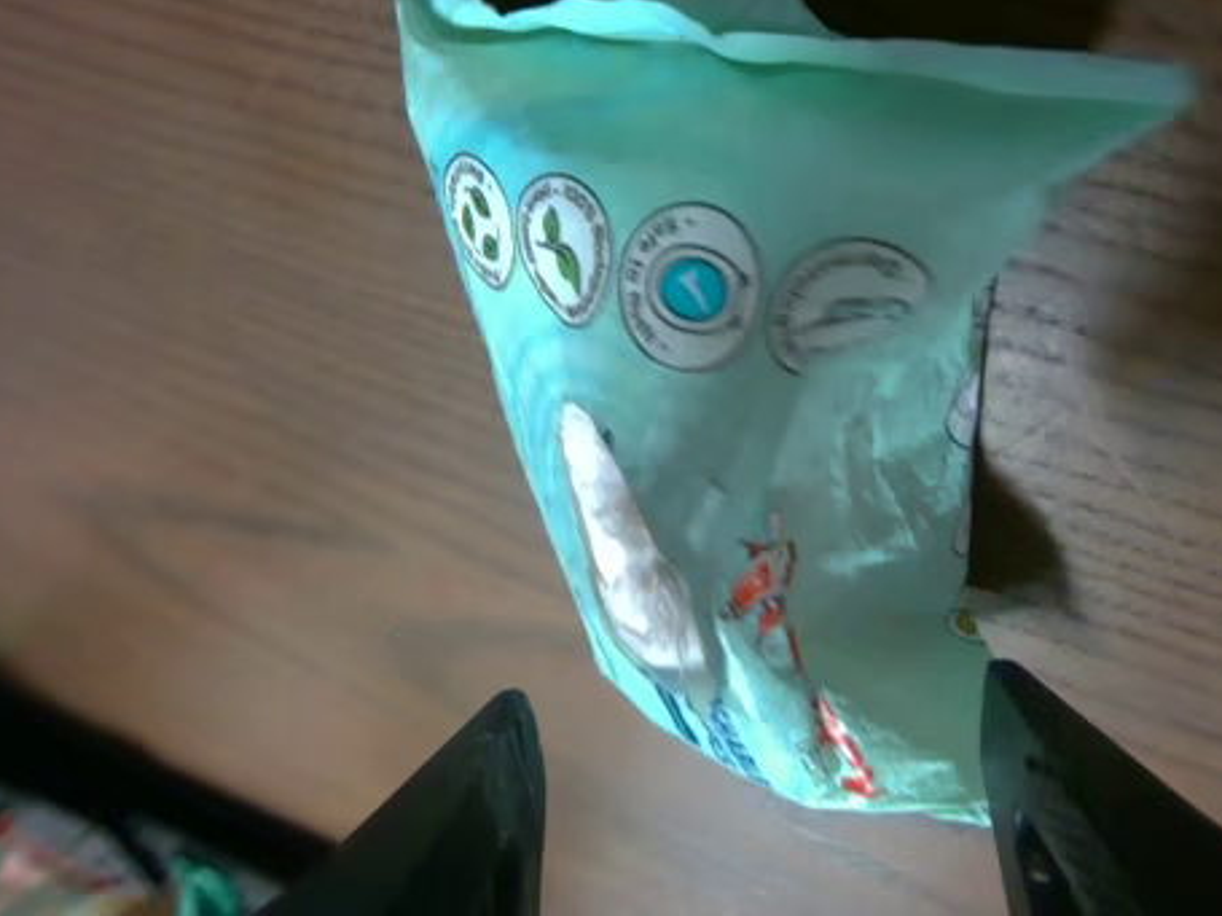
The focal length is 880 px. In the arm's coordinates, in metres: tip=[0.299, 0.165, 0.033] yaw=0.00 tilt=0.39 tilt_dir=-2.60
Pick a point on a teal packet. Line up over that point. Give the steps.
Teal packet: at (747, 189)
Spot straight below the gripper: (759, 689)
Error right in the image ≈ -0.005 m
Error up in the image ≈ 0.056 m
Image right, in the arm's axes = (cos(yaw), sin(yaw)) = (cos(0.00), sin(0.00)) = (1.000, 0.000)
Image up, in the arm's axes = (-sin(yaw), cos(yaw)) = (0.000, 1.000)
Move = error right × image right + error up × image up = -0.005 × (1.000, 0.000) + 0.056 × (0.000, 1.000) = (-0.005, 0.056) m
New position = tip + move = (0.299, 0.165) + (-0.005, 0.056) = (0.294, 0.221) m
Distance to move = √((-0.005)² + 0.056²) = 0.056 m
Lined up before moving (within 0.02 m)? 0.056 ≥ 0.02, so no
